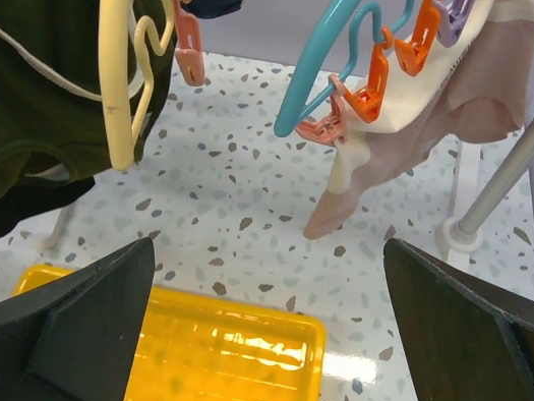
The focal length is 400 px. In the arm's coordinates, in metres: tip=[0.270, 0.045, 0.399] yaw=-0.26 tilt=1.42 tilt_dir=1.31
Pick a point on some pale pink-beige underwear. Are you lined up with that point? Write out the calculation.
Pale pink-beige underwear: pixel (448, 103)
Spot straight below the gripper: (273, 382)
Offset right in the picture ≈ 0.183 m
Offset up in the picture ≈ 0.241 m
Picture right, in the arm's axes = (cos(yaw), sin(yaw)) = (cos(-0.26), sin(-0.26)) = (0.966, -0.257)
Picture up, in the arm's axes = (-sin(yaw), cos(yaw)) = (0.257, 0.966)
Move = offset right · picture right + offset up · picture up = 0.183 · (0.966, -0.257) + 0.241 · (0.257, 0.966) = (0.239, 0.186) m
Goal = tip + move = (0.270, 0.045) + (0.239, 0.186) = (0.509, 0.231) m
Length of the move = √(0.239² + 0.186²) = 0.303 m
Lined up (within 0.02 m)? 0.303 ≥ 0.02, so no
